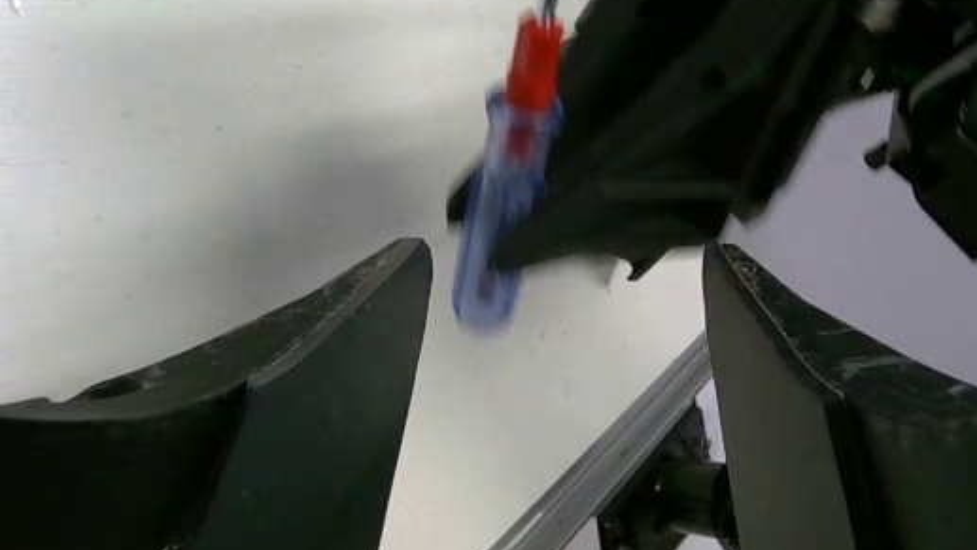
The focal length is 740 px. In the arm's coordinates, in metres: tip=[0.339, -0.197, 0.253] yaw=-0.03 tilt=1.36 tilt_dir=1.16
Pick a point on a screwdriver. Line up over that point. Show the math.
Screwdriver: at (522, 110)
Going straight down, the gripper lands at: (16, 301)
Gap right in the image ~ 0.018 m
Gap up in the image ~ 0.041 m
Image right, in the arm's axes = (cos(yaw), sin(yaw)) = (cos(-0.03), sin(-0.03)) = (1.000, -0.030)
Image up, in the arm's axes = (-sin(yaw), cos(yaw)) = (0.030, 1.000)
Move = gap right * image right + gap up * image up = 0.018 * (1.000, -0.030) + 0.041 * (0.030, 1.000) = (0.019, 0.040) m
Target = tip + move = (0.339, -0.197) + (0.019, 0.040) = (0.358, -0.157) m
Distance to move = sqrt(0.019**2 + 0.040**2) = 0.044 m
Already lined up (within 0.02 m)? 0.044 >= 0.02, so no
